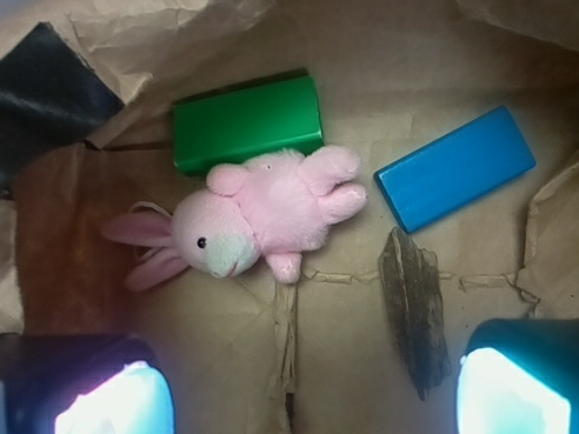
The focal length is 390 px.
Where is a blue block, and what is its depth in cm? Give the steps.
Pixel: (454, 167)
Edge pixels: (388, 205), (521, 135)
Span in the image = √((521 − 388)² + (205 − 135)²) = 150 px
True span ≈ 6.3 cm
Depth = focal length × true span / span in the image = 390 × 6.3 / 150 = 16.4 cm
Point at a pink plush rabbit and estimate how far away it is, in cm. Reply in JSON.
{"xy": [247, 219], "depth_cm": 14.8}
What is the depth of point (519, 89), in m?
0.163
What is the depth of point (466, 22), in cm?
13.9
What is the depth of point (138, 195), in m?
0.182
